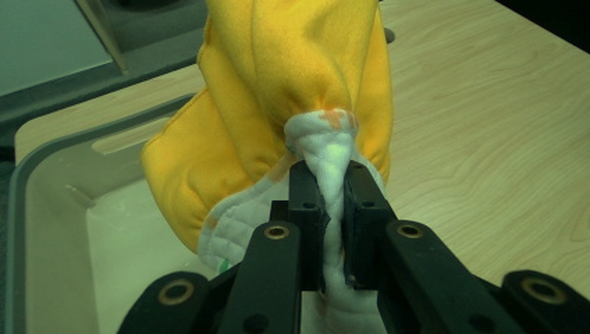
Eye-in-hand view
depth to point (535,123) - 391mm
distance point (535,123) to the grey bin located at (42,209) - 561mm
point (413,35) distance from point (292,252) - 527mm
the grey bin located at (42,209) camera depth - 268mm
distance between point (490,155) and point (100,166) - 444mm
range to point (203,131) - 166mm
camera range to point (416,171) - 353mm
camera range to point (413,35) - 494mm
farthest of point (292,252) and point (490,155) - point (490,155)
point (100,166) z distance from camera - 314mm
